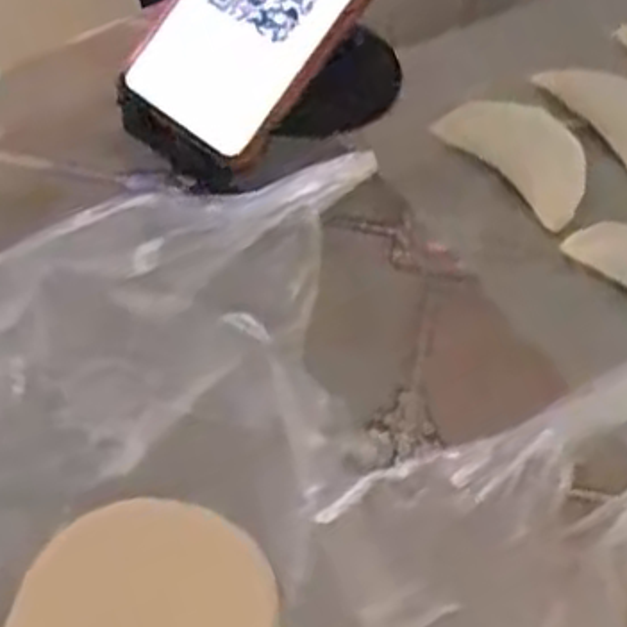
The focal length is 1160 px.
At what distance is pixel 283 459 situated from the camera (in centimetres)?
37.7

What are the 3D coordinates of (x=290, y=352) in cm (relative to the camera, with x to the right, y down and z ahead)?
(-0.8, 1.4, 40.9)

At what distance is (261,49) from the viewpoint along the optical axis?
0.479 meters

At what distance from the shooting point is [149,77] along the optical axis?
494 millimetres

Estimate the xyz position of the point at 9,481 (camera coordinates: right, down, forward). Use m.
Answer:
(-0.099, 0.055, 0.383)

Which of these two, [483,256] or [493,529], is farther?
[483,256]

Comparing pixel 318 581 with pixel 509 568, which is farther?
pixel 318 581

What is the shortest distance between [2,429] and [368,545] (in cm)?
13.5

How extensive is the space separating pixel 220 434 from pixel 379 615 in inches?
3.44

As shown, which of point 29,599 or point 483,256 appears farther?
point 483,256

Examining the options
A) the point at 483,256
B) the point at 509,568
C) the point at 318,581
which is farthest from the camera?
the point at 483,256

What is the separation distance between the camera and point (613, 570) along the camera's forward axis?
350 mm

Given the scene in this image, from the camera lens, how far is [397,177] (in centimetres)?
48.8

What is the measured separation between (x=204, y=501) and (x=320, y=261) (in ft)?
0.367

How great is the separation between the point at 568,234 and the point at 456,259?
46 mm

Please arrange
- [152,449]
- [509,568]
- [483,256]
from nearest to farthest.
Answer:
[509,568], [152,449], [483,256]

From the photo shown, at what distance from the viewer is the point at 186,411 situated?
396mm

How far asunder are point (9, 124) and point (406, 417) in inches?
8.68

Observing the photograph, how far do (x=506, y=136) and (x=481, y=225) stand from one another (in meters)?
0.047

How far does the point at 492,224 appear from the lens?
0.475m

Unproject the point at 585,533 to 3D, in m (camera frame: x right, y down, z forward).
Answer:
(0.083, 0.067, 0.356)

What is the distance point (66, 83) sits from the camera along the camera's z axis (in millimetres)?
506

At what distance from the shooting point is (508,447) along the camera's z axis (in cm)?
31.9
